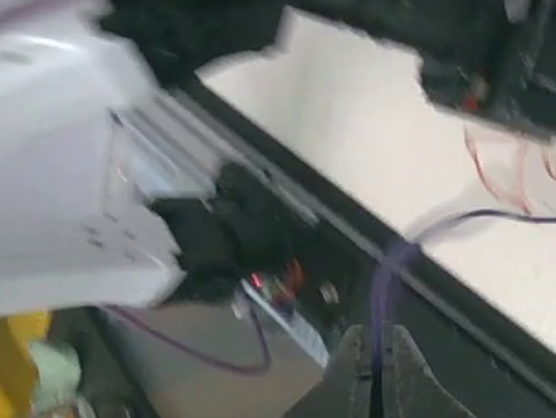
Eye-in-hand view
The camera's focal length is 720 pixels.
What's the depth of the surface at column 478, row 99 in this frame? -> 36.8 cm
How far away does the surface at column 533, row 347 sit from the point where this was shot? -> 48.6 cm
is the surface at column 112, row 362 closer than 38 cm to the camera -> no
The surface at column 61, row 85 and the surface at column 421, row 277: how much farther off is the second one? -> 24.1 cm
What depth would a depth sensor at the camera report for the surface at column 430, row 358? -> 55.6 cm
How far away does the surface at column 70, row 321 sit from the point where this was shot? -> 101.9 cm
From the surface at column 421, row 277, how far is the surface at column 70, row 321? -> 61.5 cm
